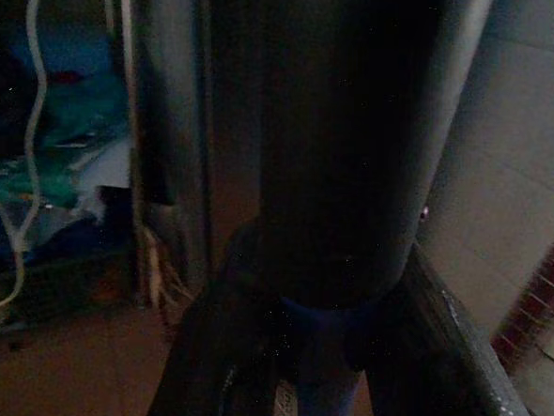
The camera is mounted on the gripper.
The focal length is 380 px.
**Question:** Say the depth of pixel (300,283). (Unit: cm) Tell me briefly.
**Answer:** About 6.1 cm.

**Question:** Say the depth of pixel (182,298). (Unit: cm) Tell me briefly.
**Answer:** About 94.9 cm.

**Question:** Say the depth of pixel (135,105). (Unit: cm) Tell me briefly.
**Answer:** About 74.8 cm.

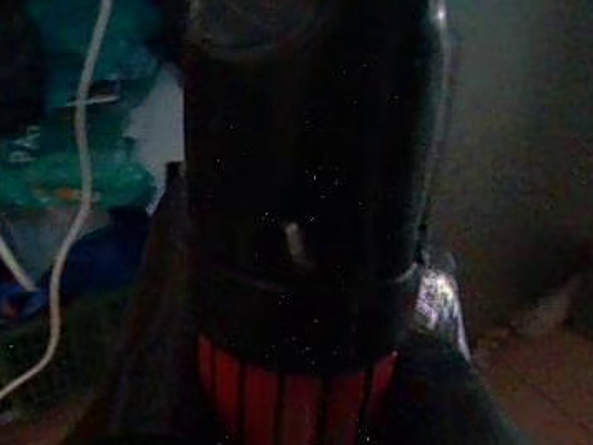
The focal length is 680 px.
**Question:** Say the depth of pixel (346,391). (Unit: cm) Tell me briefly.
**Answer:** About 6.3 cm.

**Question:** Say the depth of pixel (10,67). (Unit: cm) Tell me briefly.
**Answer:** About 64.9 cm.

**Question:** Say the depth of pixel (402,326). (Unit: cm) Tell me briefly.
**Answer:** About 6.4 cm.

